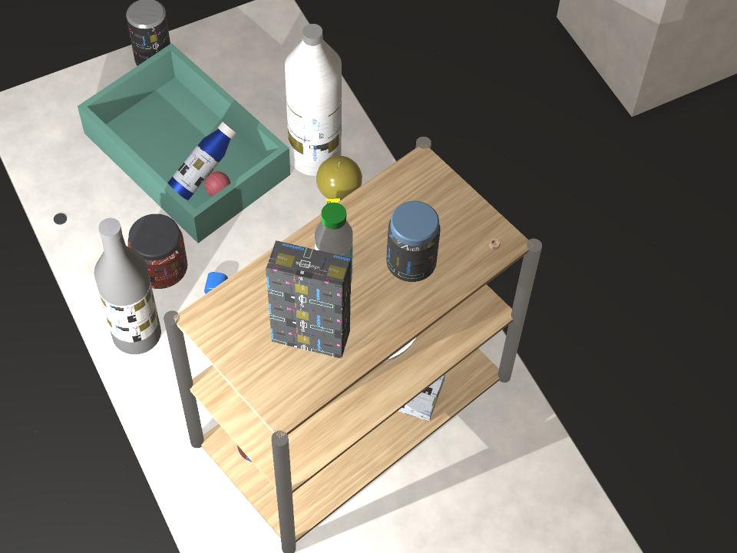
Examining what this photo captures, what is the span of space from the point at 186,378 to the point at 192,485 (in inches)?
9.24

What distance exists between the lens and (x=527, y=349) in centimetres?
284.1

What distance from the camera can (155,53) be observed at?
2.373 meters

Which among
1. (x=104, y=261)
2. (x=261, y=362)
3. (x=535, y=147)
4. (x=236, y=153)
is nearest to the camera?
(x=261, y=362)

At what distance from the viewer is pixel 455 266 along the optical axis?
1.784m

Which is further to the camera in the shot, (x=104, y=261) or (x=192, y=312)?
(x=104, y=261)

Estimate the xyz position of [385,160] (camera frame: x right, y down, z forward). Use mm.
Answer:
(29, -195, 2331)

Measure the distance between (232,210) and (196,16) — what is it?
1.172 meters

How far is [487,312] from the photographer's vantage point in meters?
1.962

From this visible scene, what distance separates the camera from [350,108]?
7.830 feet

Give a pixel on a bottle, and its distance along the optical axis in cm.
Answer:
(313,101), 214.2 cm

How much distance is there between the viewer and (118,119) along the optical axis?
2361mm

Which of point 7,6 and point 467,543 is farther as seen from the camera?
point 7,6

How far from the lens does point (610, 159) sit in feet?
10.155

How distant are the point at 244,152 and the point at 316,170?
0.428 ft

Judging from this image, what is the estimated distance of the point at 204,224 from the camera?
7.262 ft

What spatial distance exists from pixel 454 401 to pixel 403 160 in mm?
420

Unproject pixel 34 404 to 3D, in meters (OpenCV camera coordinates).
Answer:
(-0.665, 0.254, 2.755)
